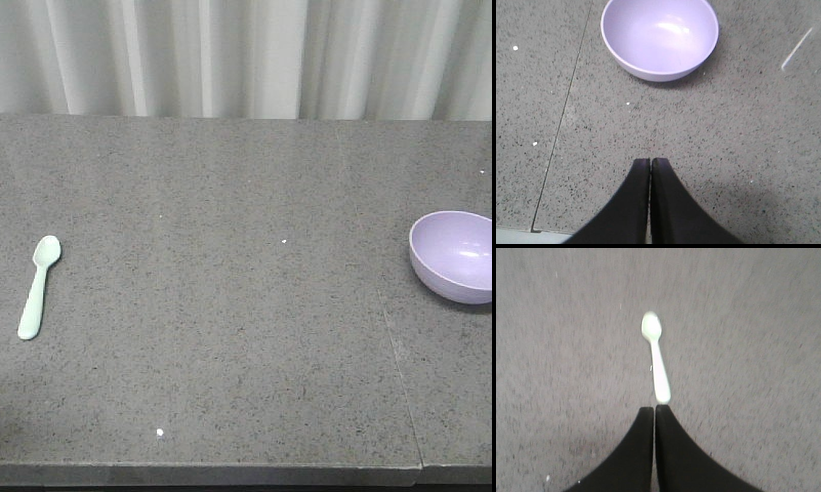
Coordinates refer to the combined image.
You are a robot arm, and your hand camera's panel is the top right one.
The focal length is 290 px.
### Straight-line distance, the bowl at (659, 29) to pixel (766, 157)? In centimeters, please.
20.5 centimeters

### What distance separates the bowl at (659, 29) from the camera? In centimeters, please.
38.2 centimeters

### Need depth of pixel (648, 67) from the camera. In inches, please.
14.3 inches

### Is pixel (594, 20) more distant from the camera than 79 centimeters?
No

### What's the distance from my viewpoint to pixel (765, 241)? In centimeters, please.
30.9 centimeters

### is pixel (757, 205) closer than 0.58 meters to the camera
Yes

